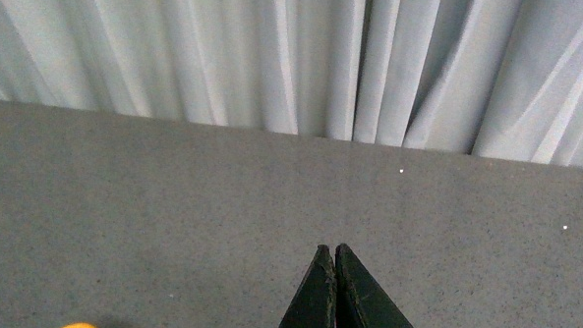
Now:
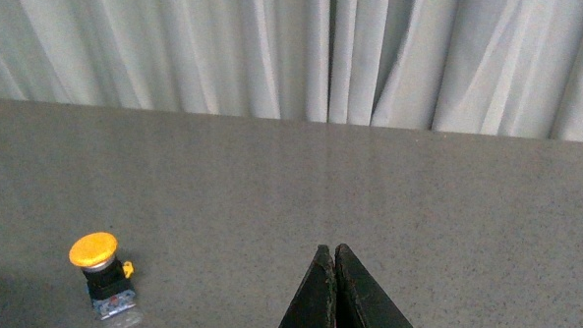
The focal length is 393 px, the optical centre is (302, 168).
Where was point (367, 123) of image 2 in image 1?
[399, 144]
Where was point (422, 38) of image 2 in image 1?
[473, 51]
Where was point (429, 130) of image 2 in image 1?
[470, 155]
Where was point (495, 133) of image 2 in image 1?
[548, 161]
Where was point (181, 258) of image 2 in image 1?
out of view
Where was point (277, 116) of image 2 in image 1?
[294, 131]
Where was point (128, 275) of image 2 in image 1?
out of view
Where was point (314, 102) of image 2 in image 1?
[338, 118]
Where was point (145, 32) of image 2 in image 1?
[143, 30]
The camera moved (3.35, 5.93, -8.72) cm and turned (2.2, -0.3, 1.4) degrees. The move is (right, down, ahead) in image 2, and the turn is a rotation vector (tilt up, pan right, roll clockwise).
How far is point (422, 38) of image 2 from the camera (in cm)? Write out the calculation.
In image 1: (473, 51)
Lens distortion: small
With the camera's turn undone = (473, 51) rotated by (-2.2, 0.3, -1.4) degrees = (471, 63)
Disparity in x = 471 - 422 = 49 px
Pixels from centre = 471 - 302 = 169 px
Depth = (focal length * move right - pixels from centre * move ahead) / disparity = (393 * 3.35 - 169 * (-8.72)) / 49 = (1316.55 - (-1473.68)) / 49 = 2790.23 / 49 = 56.9 cm
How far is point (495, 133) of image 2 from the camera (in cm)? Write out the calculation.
In image 1: (548, 161)
Lens distortion: small
With the camera's turn undone = (548, 161) rotated by (-2.2, 0.3, -1.4) degrees = (551, 170)
Disparity in x = 551 - 495 = 56 px
Pixels from centre = 551 - 302 = 249 px
Depth = (focal length * move right - pixels from centre * move ahead) / disparity = (393 * 3.35 - 249 * (-8.72)) / 56 = (1316.55 - (-2171.28)) / 56 = 3487.83 / 56 = 62.3 cm
